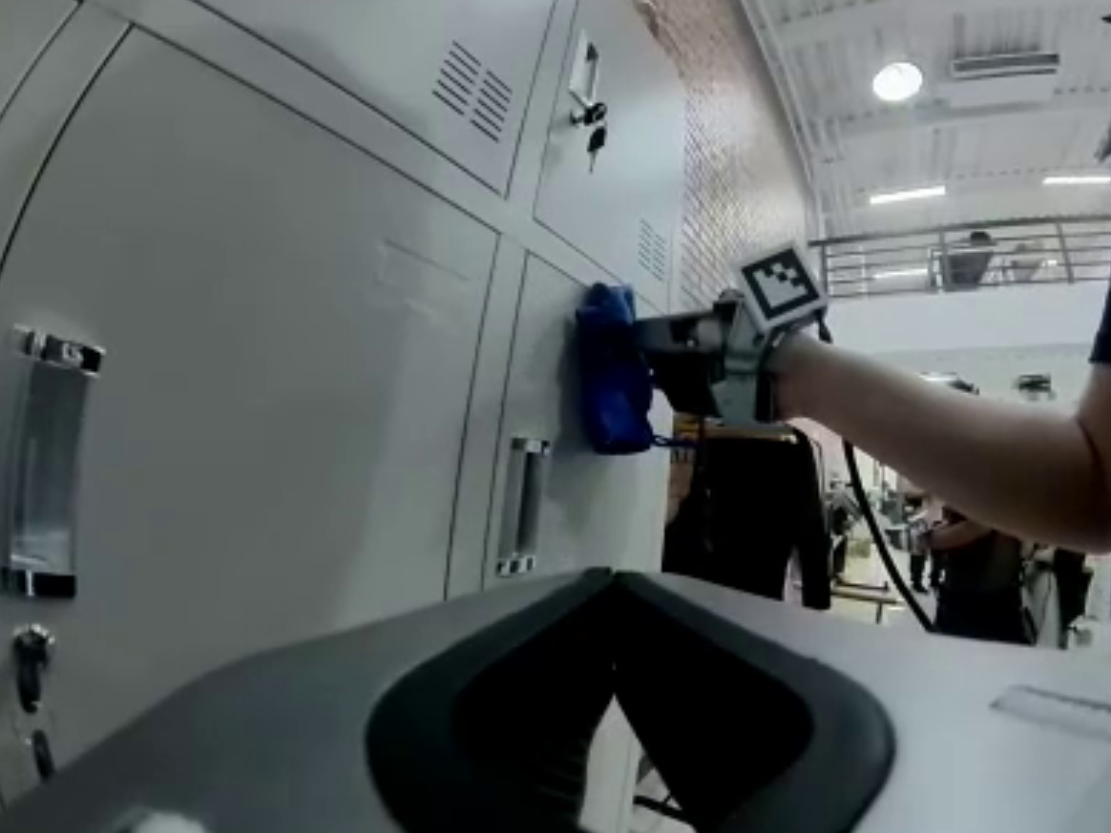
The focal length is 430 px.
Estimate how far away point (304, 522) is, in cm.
19.0
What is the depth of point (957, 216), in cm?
435.8
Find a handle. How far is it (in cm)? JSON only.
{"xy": [519, 508], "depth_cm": 31.8}
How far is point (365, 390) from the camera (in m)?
0.223
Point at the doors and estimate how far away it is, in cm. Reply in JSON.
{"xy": [241, 387], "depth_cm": 16.9}
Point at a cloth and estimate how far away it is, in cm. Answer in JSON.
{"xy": [605, 376], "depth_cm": 38.8}
